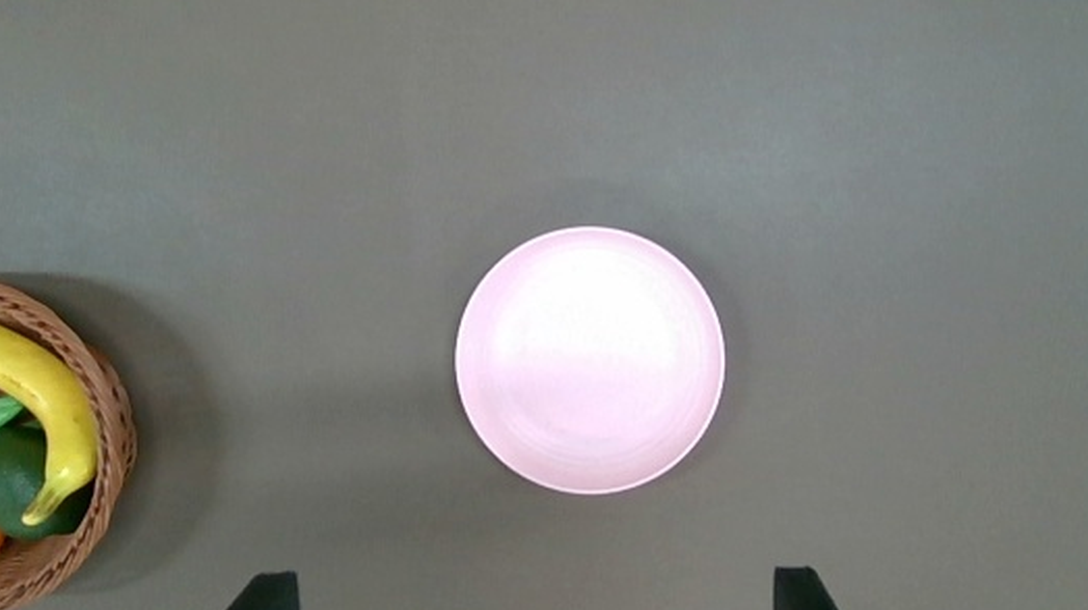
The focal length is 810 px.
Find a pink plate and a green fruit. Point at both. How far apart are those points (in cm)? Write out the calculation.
Pink plate: pixel (588, 341), depth ≈ 60.6 cm
Green fruit: pixel (7, 474), depth ≈ 55.8 cm
Difference across the image ≈ 41.8 cm
Depth difference = 60.6 − 55.8 = 4.8 cm
Straight-line distance = √(difference across the image² + depth difference²) = √(41.8² + 4.8²) = 42.1 cm
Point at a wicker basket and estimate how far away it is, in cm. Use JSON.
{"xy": [25, 569], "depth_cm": 58.2}
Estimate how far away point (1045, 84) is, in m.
0.59
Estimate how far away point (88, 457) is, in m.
0.56
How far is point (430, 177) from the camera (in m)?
0.61
